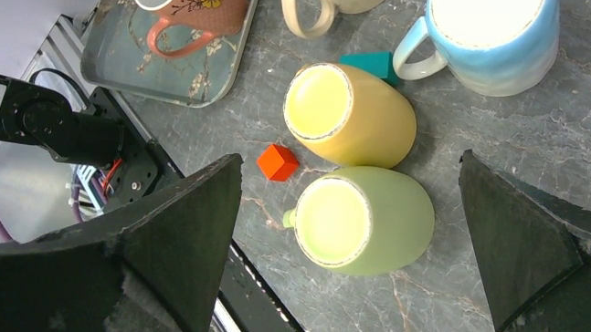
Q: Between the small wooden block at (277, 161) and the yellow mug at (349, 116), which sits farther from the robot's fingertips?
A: small wooden block
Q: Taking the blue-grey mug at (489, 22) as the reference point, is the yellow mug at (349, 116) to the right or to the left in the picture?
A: left
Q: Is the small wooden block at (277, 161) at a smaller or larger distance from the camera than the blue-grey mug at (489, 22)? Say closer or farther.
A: farther
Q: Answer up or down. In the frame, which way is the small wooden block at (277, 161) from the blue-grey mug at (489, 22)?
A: down
